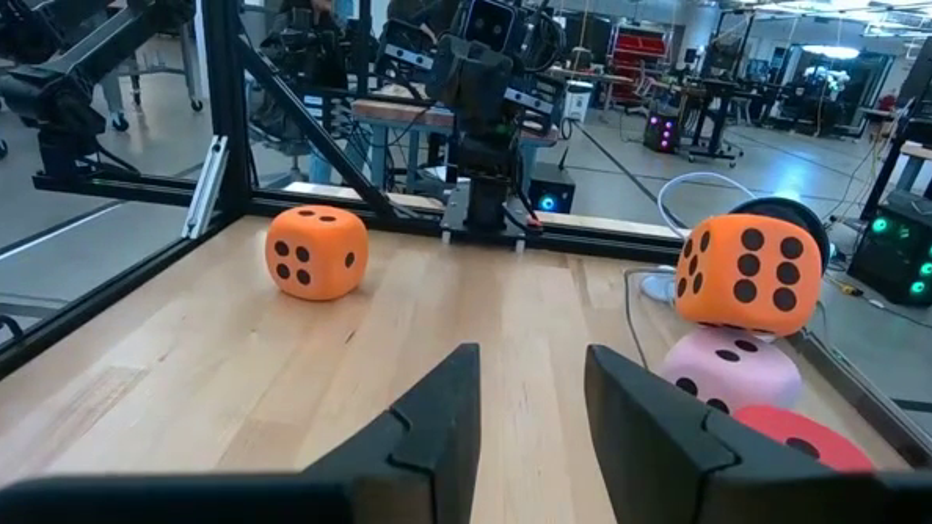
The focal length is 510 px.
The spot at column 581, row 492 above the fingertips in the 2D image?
No.
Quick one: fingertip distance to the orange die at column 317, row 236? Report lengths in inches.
Approx. 17.1 inches.
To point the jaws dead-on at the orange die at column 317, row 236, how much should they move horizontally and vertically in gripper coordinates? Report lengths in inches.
Left 7.2 inches / down 3.1 inches.
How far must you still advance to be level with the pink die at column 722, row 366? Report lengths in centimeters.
Approx. 21.4 centimeters.
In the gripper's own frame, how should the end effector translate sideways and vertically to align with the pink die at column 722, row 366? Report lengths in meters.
Right 0.150 meters / down 0.124 meters.
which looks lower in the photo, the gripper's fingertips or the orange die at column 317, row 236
The gripper's fingertips.
